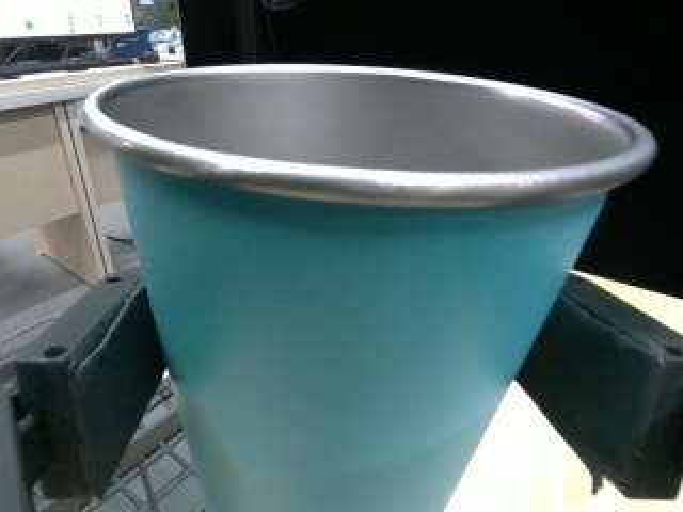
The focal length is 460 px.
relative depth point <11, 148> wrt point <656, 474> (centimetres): 114.8
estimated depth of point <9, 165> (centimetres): 122.5
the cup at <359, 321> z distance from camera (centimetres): 5.4
